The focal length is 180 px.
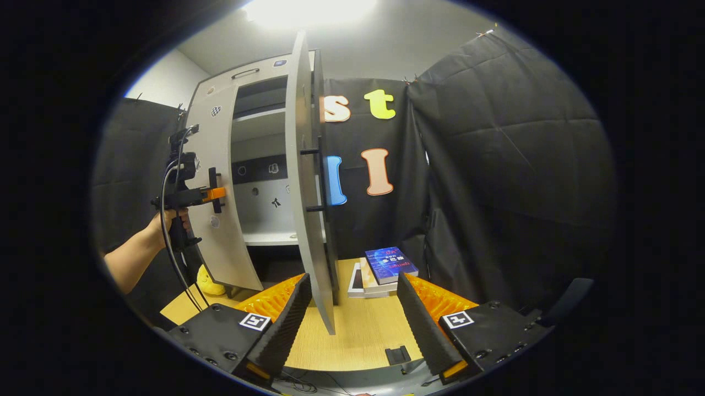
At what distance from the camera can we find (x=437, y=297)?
9.4cm

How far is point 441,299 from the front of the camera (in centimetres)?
9.0

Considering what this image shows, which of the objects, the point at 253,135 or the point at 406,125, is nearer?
the point at 253,135

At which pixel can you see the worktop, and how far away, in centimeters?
(357, 330), 50.5 centimeters

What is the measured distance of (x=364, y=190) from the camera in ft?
3.628

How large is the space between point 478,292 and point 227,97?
1.436 m

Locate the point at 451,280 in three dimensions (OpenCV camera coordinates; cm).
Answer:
(58.7, 53.5, 85.9)

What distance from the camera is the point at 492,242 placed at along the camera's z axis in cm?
58.9

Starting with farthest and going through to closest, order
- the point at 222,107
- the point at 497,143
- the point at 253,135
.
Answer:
the point at 253,135, the point at 497,143, the point at 222,107

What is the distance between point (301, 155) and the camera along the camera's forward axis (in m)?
0.249

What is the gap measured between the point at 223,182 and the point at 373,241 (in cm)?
98.4

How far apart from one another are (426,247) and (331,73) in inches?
62.94

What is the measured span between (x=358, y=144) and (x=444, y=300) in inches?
42.90

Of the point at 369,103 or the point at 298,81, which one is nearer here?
the point at 298,81

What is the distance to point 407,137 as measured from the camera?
3.463ft

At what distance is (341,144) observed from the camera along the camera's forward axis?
105.8 cm

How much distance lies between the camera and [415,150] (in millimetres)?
1044

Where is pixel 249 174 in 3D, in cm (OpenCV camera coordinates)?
(-50.8, -15.2, 74.5)
